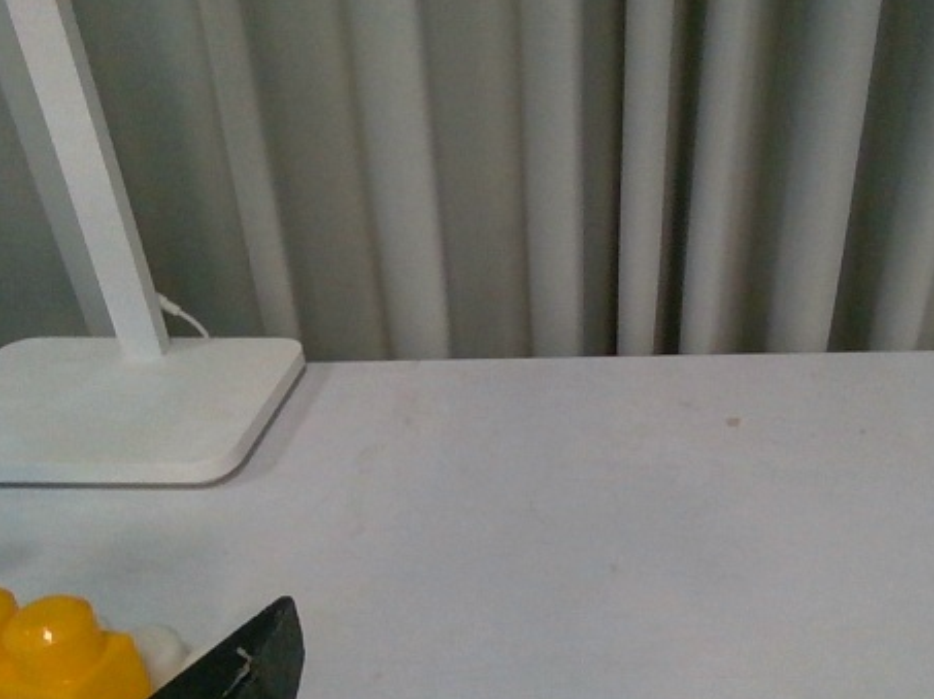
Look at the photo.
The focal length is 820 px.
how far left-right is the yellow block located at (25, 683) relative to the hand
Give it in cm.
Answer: Left by 16.9 centimeters
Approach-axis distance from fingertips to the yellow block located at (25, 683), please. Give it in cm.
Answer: 9.9 centimeters
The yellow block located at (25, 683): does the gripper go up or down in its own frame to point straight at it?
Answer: Down
